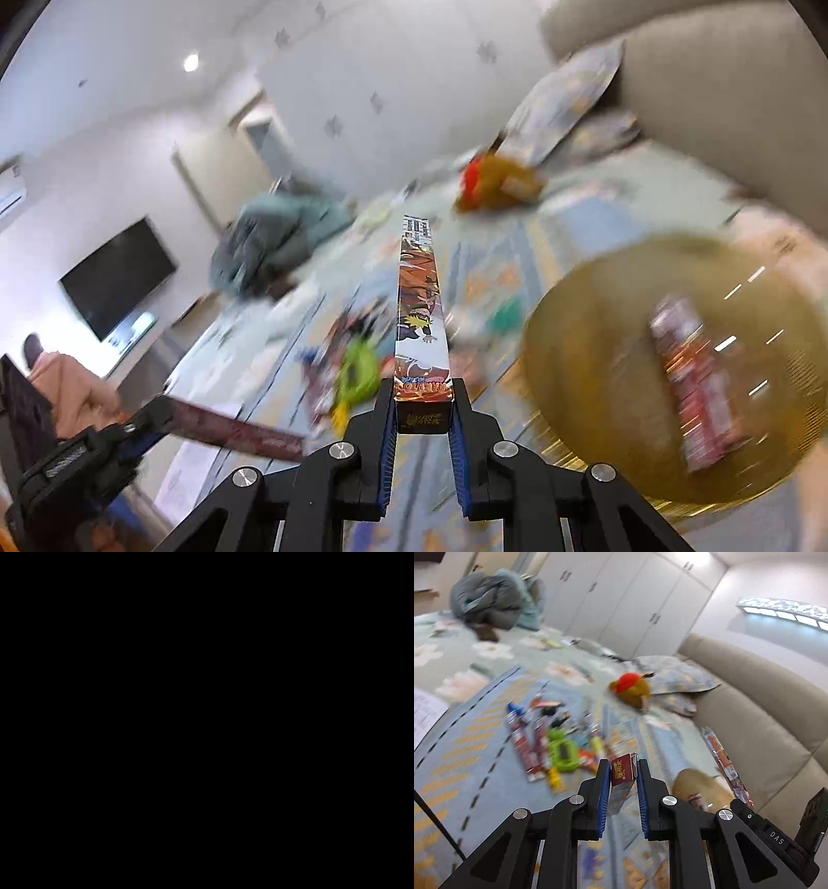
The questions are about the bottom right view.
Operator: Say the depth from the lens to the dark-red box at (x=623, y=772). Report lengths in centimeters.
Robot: About 11.3 centimetres from the camera.
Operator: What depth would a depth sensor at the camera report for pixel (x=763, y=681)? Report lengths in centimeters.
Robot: Somewhere near 73.7 centimetres.
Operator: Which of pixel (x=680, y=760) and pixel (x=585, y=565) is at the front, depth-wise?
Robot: Pixel (x=680, y=760) is closer to the camera.
